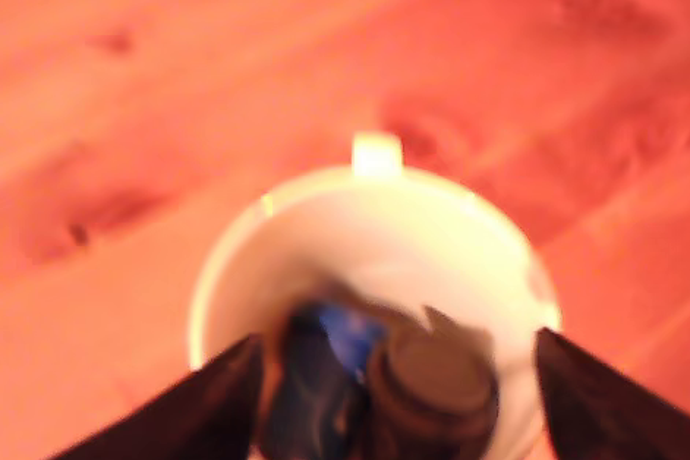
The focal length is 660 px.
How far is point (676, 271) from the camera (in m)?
0.253
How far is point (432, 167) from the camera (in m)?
0.272
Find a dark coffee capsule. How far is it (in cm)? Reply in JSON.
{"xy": [432, 386], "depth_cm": 16.8}
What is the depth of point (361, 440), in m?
0.188
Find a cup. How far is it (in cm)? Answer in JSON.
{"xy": [406, 236], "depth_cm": 18.1}
